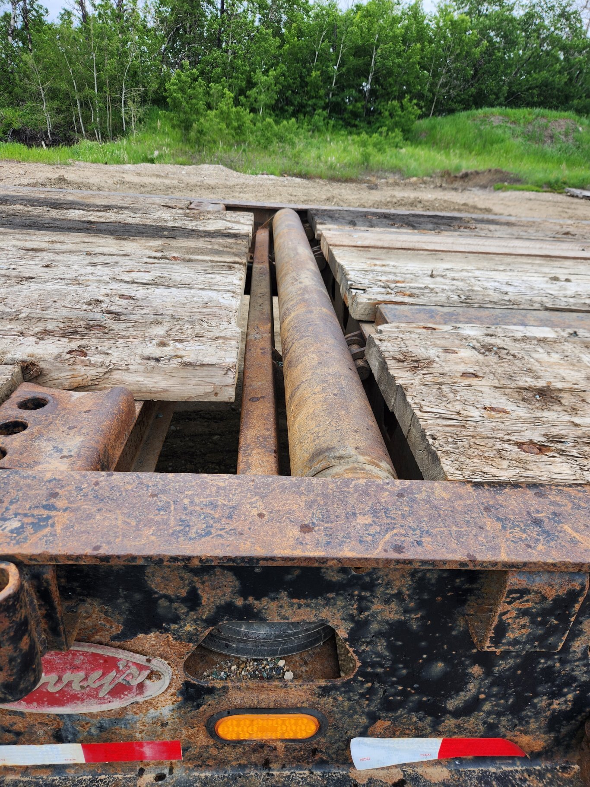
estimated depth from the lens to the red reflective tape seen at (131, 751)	104.1 cm.
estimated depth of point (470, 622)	90.9 cm.
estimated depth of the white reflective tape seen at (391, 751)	106.7 cm.
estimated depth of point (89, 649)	90.9 cm.
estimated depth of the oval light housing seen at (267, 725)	102.9 cm.
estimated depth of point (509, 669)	95.5 cm.
